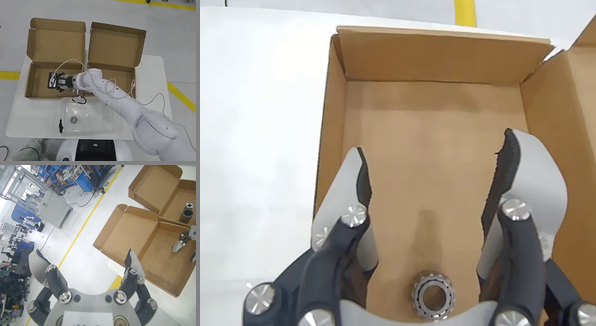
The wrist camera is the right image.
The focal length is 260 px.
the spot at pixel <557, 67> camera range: 23 cm
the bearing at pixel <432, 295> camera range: 22 cm
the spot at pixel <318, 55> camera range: 30 cm
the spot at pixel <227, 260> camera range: 24 cm
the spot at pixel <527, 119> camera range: 27 cm
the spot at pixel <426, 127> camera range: 27 cm
